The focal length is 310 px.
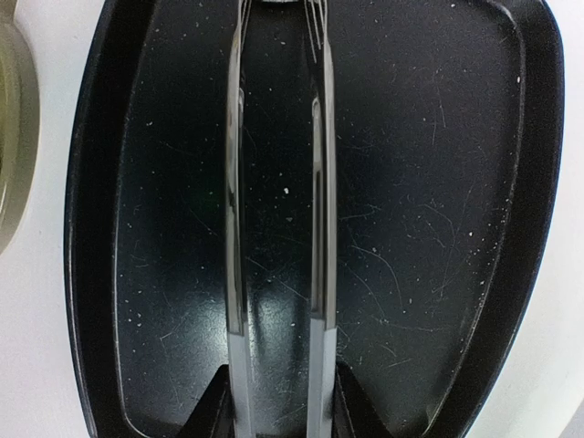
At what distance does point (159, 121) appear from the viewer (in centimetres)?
13.1

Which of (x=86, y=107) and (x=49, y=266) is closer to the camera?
(x=86, y=107)

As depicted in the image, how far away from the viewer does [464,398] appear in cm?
16.1

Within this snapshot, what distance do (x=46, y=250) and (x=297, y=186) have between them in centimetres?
13.8

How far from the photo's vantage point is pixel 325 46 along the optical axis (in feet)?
0.434

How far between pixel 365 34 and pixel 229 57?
0.221 ft

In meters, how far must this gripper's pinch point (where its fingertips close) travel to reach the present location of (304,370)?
0.071

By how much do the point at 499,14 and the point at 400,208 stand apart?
0.470 feet

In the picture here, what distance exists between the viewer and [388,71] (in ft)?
0.449

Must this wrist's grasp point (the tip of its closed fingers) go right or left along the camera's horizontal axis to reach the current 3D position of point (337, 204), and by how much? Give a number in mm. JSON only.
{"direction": "right", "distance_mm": 25}

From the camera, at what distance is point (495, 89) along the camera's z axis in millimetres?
144

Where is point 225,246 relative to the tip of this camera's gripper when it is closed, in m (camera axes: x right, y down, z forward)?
(-0.027, -0.040, 0.049)

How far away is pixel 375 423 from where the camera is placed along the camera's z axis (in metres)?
0.061

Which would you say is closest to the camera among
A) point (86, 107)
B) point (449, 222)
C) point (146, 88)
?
point (86, 107)

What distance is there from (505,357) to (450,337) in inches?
1.54

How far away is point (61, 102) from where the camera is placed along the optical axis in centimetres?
12.4

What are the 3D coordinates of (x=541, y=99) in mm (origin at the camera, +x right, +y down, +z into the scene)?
(152, -71, 134)

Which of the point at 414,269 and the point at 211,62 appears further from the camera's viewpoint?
the point at 414,269

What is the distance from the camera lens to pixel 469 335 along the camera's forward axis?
167 millimetres

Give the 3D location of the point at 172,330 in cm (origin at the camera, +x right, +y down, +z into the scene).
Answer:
(-5.8, 5.7, 14.7)

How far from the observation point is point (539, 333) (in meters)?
0.177

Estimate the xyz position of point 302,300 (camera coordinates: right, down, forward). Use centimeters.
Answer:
(0.8, 4.0, 15.1)

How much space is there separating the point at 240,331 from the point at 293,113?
0.108 metres

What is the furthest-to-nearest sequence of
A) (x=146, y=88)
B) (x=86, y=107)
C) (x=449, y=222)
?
(x=449, y=222) > (x=146, y=88) > (x=86, y=107)

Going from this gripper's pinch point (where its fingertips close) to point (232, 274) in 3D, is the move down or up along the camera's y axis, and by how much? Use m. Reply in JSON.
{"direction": "up", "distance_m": 0.026}

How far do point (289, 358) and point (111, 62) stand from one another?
0.548 ft

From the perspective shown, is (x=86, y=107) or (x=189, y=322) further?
(x=189, y=322)
